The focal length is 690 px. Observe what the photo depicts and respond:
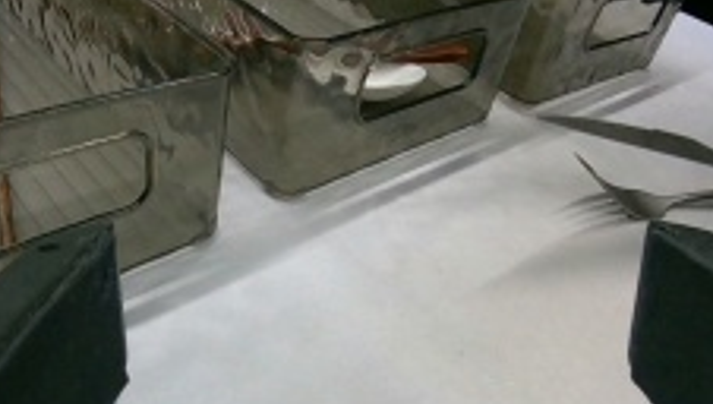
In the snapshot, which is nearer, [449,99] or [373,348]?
[373,348]

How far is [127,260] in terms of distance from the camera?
0.243 metres

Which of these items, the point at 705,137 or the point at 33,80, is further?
the point at 705,137

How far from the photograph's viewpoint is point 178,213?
0.249 metres

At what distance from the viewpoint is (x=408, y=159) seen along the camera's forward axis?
0.342 metres

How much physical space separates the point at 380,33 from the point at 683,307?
20.1 centimetres

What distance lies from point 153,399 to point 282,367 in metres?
0.044

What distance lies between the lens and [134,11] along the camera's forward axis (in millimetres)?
269

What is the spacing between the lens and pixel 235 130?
0.305 m

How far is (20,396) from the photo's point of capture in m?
0.065

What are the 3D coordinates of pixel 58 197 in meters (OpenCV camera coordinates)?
(-0.121, -0.002, 0.271)

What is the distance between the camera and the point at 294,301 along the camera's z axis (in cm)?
25.5

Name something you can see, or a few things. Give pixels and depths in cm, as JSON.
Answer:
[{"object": "knife", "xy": [651, 137], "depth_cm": 40.7}, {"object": "fork", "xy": [679, 200], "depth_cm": 35.8}]

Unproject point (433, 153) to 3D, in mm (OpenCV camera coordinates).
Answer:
(39, -25, 351)

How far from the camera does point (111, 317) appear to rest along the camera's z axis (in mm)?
92

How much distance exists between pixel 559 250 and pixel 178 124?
17.8 centimetres

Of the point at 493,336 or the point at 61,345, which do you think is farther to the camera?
the point at 493,336

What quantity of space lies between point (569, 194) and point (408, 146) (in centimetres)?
8.4
